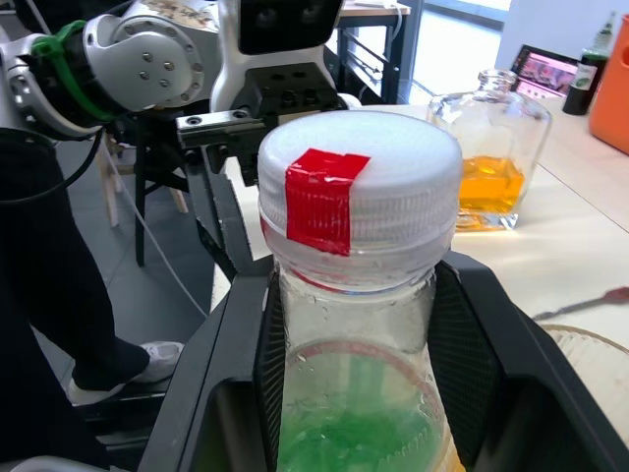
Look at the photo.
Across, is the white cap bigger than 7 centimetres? no
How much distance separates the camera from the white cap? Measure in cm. 6.2
